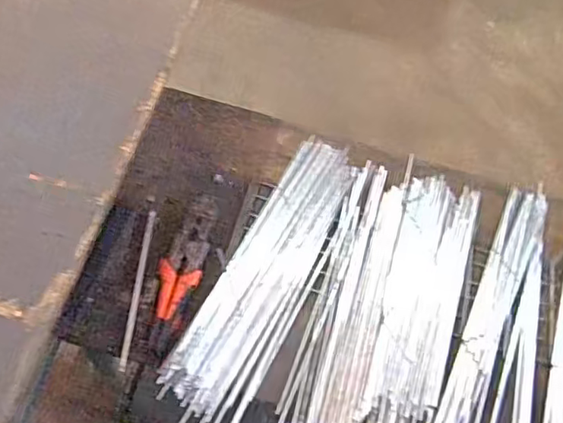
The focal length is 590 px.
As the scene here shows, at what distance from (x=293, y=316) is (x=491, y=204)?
31.4 centimetres

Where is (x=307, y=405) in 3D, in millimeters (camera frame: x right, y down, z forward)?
(28, 215, 654)

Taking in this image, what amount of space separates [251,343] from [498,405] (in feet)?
0.940

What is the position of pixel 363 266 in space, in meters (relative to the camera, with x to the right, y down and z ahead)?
(0.101, 0.068, 0.735)

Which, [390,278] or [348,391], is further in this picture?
[390,278]

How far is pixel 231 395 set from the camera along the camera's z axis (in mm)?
647

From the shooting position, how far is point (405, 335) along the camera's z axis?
27.38 inches

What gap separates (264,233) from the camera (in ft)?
2.397

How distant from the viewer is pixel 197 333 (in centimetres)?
66.0

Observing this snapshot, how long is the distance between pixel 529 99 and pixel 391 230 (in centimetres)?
137.8

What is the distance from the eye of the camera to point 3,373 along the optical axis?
485 mm

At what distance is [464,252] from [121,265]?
1.409ft

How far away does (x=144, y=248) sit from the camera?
709 mm

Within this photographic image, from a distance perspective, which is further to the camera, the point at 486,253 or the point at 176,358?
the point at 486,253

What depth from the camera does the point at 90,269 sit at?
685 millimetres

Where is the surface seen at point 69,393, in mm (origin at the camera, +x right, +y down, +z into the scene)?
(-450, 386, 1224)

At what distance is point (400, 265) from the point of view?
73.9cm

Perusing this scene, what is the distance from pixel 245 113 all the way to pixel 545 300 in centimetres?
47.8

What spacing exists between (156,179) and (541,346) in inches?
20.00

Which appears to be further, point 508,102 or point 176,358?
point 508,102

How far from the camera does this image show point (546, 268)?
768mm

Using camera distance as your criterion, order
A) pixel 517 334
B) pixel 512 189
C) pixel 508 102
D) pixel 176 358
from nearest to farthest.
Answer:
pixel 176 358 < pixel 517 334 < pixel 512 189 < pixel 508 102

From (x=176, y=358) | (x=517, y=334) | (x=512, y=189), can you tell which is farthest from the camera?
(x=512, y=189)
